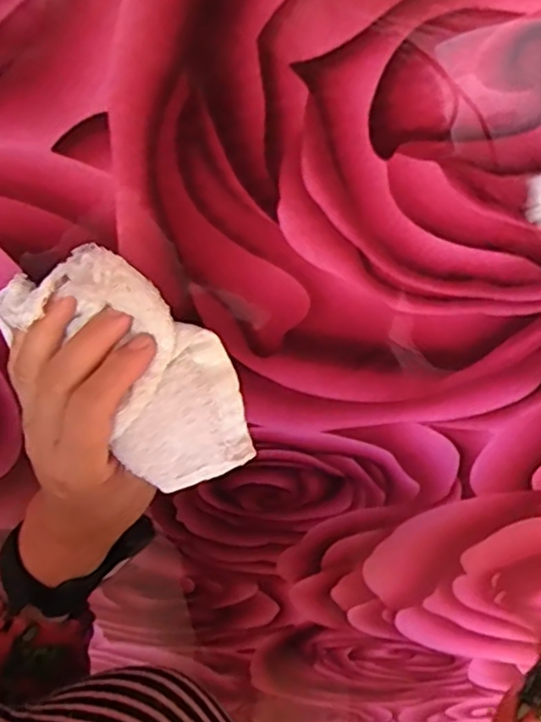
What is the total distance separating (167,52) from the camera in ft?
0.825

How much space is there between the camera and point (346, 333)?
35.2cm

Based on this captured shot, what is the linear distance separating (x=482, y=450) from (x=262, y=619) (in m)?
0.343

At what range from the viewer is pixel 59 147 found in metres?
0.284

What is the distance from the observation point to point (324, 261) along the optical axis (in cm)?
31.9

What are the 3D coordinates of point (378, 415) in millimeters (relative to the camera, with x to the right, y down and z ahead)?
(65, 33, 401)

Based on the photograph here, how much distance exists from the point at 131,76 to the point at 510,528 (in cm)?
40.2

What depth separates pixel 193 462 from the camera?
33.5cm

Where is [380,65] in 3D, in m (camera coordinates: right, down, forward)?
(0.040, -0.107, 0.250)

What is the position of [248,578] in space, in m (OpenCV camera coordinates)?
(-0.020, 0.196, 0.591)

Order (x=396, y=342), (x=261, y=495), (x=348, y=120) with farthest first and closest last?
(x=261, y=495)
(x=396, y=342)
(x=348, y=120)

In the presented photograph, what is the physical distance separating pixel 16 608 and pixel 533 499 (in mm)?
344

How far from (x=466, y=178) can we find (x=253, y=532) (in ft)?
1.088

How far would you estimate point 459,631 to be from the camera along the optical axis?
63.8cm

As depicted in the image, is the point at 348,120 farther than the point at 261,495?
No

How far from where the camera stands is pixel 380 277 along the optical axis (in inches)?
12.75

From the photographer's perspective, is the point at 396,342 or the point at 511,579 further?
the point at 511,579

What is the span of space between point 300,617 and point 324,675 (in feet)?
0.575

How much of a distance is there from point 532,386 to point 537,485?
0.105m

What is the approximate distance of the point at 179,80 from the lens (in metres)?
0.259

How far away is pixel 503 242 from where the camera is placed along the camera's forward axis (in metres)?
0.304

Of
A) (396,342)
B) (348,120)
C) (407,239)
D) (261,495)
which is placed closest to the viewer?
(348,120)
